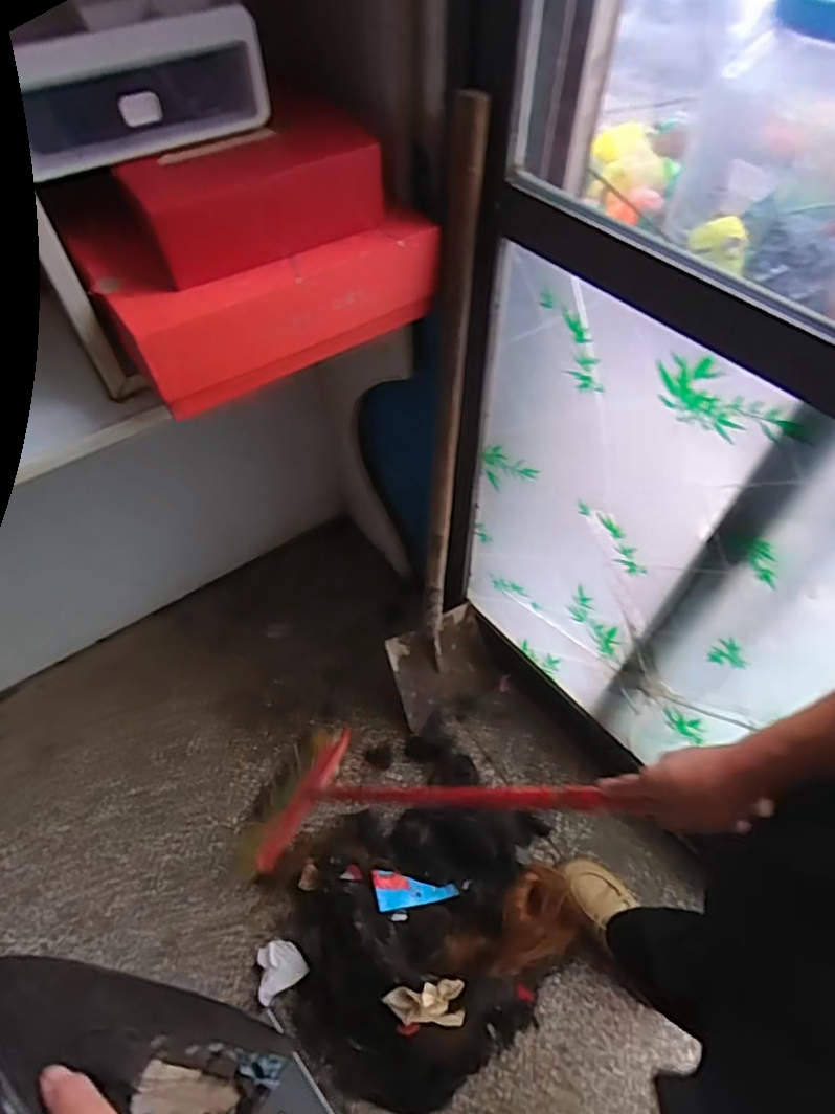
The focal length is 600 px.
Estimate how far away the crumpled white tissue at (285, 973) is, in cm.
94.7
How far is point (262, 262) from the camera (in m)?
0.52
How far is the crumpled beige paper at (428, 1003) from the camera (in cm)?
87.3
